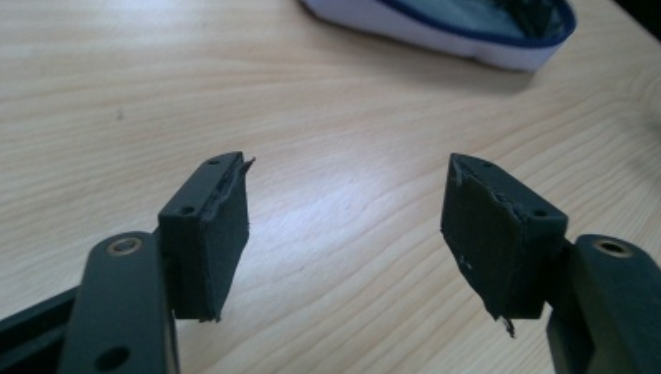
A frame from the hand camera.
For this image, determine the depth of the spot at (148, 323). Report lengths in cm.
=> The depth is 5.4 centimetres.
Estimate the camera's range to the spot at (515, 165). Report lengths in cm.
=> About 23.7 centimetres from the camera.
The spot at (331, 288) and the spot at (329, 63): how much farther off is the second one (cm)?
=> Depth difference is 7.2 centimetres.
